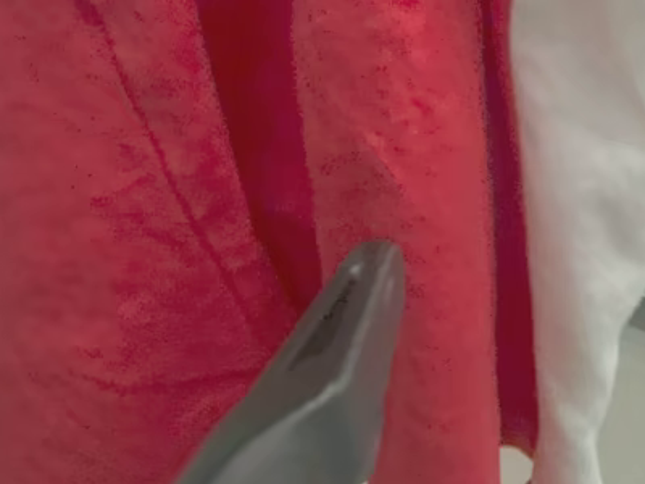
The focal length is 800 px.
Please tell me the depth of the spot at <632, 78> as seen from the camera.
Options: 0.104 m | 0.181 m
0.104 m
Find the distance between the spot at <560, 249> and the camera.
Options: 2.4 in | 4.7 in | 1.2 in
4.7 in
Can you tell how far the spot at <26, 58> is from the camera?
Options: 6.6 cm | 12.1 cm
12.1 cm
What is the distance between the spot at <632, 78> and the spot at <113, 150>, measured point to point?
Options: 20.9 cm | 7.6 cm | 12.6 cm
7.6 cm
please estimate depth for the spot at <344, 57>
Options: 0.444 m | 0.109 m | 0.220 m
0.109 m
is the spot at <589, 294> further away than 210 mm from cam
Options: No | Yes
No
